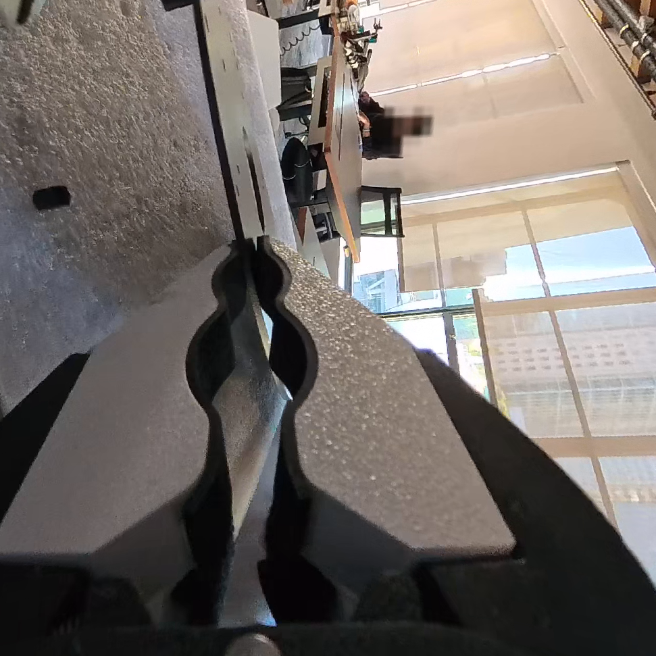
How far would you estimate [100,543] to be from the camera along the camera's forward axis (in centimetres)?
6.4

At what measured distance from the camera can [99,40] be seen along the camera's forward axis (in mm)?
177

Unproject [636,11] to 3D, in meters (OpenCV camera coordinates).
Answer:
(2.621, -2.771, 4.912)

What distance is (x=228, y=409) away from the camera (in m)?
0.266

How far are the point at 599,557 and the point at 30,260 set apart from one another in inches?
5.51

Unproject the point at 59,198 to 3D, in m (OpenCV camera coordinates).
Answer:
(-0.076, -0.037, 0.142)

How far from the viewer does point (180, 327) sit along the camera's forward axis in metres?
0.098

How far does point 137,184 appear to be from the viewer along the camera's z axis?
19.2 centimetres

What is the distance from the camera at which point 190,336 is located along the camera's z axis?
0.095m

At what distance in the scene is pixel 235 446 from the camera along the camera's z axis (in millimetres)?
273

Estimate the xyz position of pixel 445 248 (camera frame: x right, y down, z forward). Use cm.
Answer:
(100.6, -74.2, 501.4)

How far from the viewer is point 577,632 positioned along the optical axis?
2.47 inches

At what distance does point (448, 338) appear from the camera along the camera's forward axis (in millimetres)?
4541
